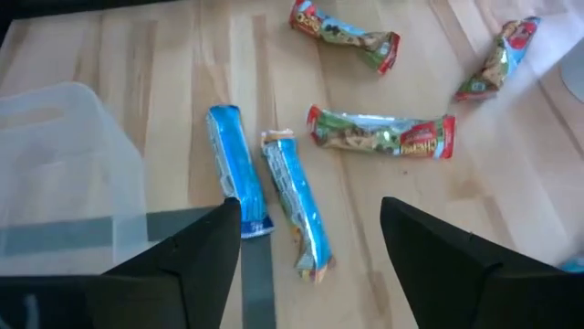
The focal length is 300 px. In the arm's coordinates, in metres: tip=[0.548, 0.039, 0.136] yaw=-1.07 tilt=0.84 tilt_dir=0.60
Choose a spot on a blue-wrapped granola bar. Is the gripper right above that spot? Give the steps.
Blue-wrapped granola bar: at (238, 176)
Where the gripper would land: (320, 264)
Offset right in the picture ~ -0.065 m
Offset up in the picture ~ 0.069 m
Picture right, in the arm's axes = (cos(yaw), sin(yaw)) = (cos(-1.07), sin(-1.07)) = (0.480, -0.877)
Picture up, in the arm's axes = (-sin(yaw), cos(yaw)) = (0.877, 0.480)
Move = offset right * picture right + offset up * picture up = -0.065 * (0.480, -0.877) + 0.069 * (0.877, 0.480) = (0.029, 0.090) m
Goal = tip + move = (0.548, 0.039) + (0.029, 0.090) = (0.577, 0.129) m
Length of the move = sqrt(0.029**2 + 0.090**2) = 0.095 m
Lined up (within 0.02 m)? 0.095 >= 0.02, so no
